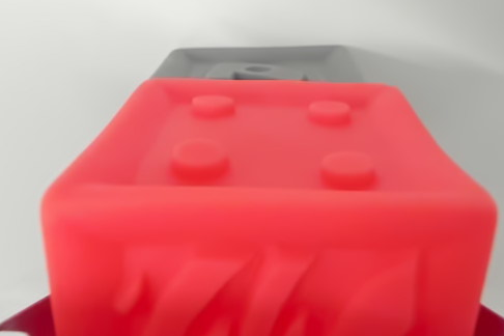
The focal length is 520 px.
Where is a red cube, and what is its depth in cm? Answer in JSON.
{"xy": [236, 212], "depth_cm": 6.3}
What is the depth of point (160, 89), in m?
0.10
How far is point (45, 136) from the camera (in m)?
0.17
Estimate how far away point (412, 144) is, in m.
0.08
